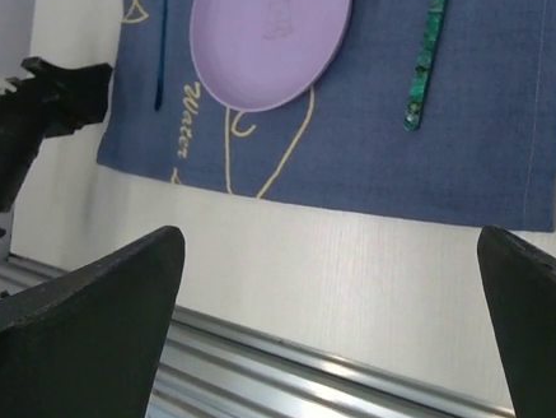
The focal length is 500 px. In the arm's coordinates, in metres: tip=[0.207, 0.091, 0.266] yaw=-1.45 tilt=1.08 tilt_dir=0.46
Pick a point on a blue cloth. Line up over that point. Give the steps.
Blue cloth: at (479, 163)
Spot straight below the gripper: (517, 228)
Error right in the picture ≈ -0.026 m
Error up in the picture ≈ 0.050 m
Picture right, in the arm's axes = (cos(yaw), sin(yaw)) = (cos(-1.45), sin(-1.45)) = (0.121, -0.993)
Picture up, in the arm's axes = (-sin(yaw), cos(yaw)) = (0.993, 0.121)
Move = error right * picture right + error up * picture up = -0.026 * (0.121, -0.993) + 0.050 * (0.993, 0.121) = (0.047, 0.032) m
Target = tip + move = (0.207, 0.091) + (0.047, 0.032) = (0.254, 0.123) m
Length of the move = sqrt(0.047^2 + 0.032^2) = 0.057 m
Lined up before the move (within 0.02 m)? 0.057 >= 0.02, so no
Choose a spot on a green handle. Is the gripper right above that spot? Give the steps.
Green handle: at (425, 57)
Spot straight below the gripper: (517, 228)
Error right in the picture ≈ -0.066 m
Error up in the picture ≈ 0.139 m
Picture right, in the arm's axes = (cos(yaw), sin(yaw)) = (cos(-1.45), sin(-1.45)) = (0.121, -0.993)
Picture up, in the arm's axes = (-sin(yaw), cos(yaw)) = (0.993, 0.121)
Move = error right * picture right + error up * picture up = -0.066 * (0.121, -0.993) + 0.139 * (0.993, 0.121) = (0.130, 0.082) m
Target = tip + move = (0.207, 0.091) + (0.130, 0.082) = (0.337, 0.173) m
Length of the move = sqrt(0.130^2 + 0.082^2) = 0.154 m
Lined up (within 0.02 m)? 0.154 >= 0.02, so no
